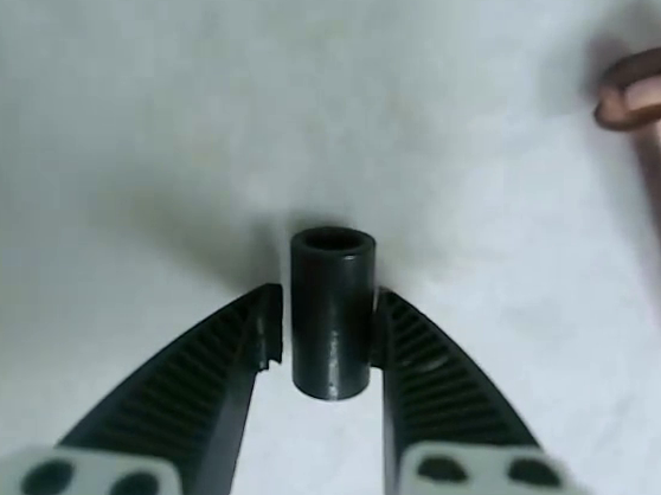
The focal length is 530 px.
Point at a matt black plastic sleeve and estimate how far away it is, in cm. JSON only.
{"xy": [331, 313], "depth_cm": 11.3}
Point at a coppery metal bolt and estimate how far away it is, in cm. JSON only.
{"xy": [640, 84], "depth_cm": 9.8}
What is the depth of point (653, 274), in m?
0.124
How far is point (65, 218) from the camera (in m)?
0.116
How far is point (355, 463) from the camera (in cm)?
14.0
